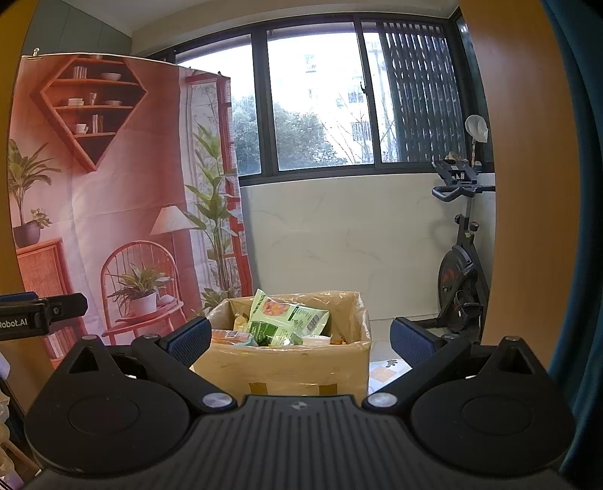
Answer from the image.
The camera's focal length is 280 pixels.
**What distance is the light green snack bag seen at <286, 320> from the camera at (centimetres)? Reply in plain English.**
That's 49.4 cm.

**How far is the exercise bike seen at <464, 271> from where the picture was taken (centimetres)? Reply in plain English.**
That's 124.3 cm.

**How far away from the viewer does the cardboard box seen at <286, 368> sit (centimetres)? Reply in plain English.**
It's about 38.9 cm away.

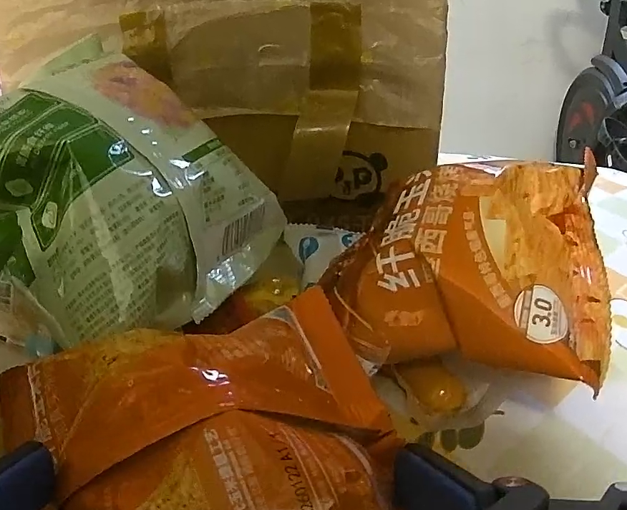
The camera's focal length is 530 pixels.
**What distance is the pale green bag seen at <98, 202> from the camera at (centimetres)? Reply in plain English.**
That's 18.1 cm.

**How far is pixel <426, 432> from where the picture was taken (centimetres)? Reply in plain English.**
That's 20.5 cm.

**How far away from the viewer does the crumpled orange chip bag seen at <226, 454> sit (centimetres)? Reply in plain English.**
It's about 10.8 cm away.

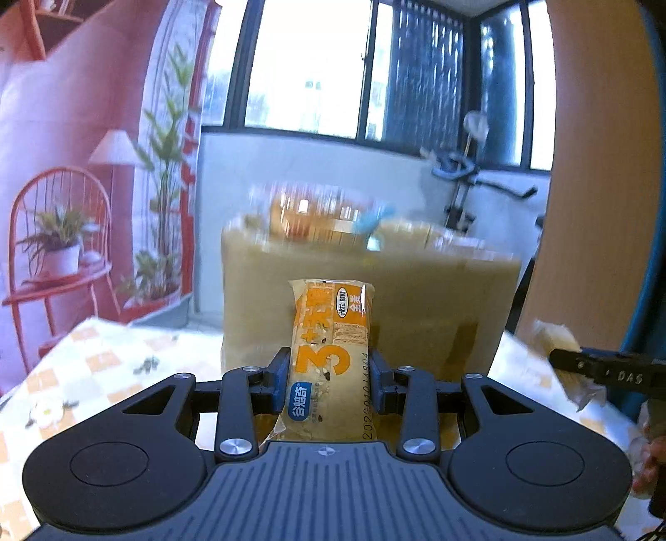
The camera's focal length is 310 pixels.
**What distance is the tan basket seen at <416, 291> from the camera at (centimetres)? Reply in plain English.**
That's 26.0 cm.

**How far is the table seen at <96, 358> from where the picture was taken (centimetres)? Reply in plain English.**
That's 36.8 cm.

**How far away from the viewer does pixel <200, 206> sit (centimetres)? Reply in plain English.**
It's about 150.3 cm away.

